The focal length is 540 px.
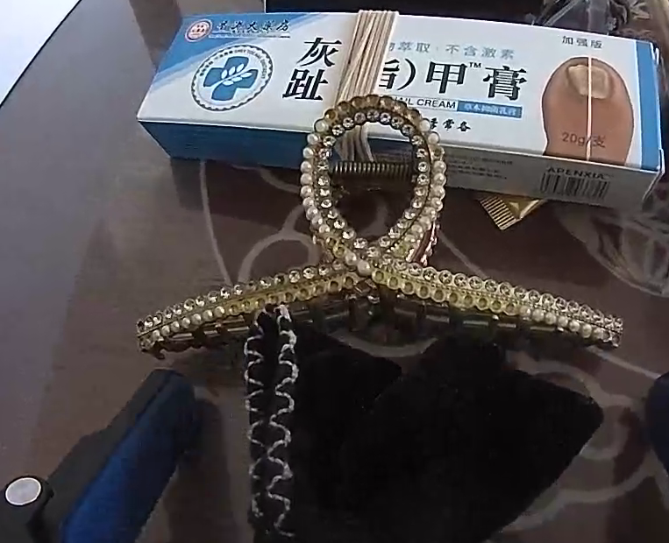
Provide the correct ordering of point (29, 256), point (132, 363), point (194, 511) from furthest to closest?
point (29, 256)
point (132, 363)
point (194, 511)

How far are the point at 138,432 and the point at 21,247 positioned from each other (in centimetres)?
10.1

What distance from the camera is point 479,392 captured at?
0.079m

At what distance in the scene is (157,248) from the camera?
0.150 metres

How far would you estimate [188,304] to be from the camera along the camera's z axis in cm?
11.1

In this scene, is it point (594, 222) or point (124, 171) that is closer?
point (594, 222)

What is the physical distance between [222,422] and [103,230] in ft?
0.240

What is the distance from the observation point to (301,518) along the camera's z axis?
74mm

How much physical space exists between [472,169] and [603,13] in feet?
0.244

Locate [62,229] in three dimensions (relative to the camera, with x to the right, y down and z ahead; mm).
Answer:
(-88, -12, 159)

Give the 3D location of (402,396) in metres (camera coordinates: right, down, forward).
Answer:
(0.010, 0.019, 0.080)

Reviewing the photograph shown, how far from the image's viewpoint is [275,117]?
0.135 meters

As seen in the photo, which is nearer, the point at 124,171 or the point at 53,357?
the point at 53,357

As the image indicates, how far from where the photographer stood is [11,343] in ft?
0.458

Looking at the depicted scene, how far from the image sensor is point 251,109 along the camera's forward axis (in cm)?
13.7

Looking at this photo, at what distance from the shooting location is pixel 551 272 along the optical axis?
12.9 cm

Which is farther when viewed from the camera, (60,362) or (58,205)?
(58,205)

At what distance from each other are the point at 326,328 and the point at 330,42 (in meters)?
0.077

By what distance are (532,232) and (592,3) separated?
0.079 metres

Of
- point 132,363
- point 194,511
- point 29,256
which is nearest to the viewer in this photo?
point 194,511

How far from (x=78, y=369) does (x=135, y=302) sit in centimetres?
2.5

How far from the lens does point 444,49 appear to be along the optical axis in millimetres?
129

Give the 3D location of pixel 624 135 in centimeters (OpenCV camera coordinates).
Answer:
(6.7, -3.1, 11.0)
